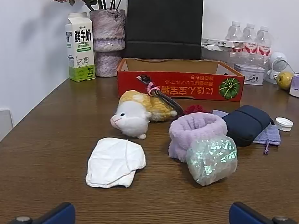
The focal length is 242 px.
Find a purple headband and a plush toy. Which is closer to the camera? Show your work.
Purple headband: at (196, 131), depth ≈ 32.9 cm
Plush toy: at (136, 120), depth ≈ 38.9 cm
Comparison: 32.9 < 38.9
Closer: purple headband
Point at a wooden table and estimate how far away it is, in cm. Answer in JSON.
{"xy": [30, 155], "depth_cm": 35.4}
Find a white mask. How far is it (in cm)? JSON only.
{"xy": [116, 162], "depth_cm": 32.3}
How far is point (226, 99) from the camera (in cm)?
60.6
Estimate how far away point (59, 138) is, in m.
0.409
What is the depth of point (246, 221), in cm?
11.6
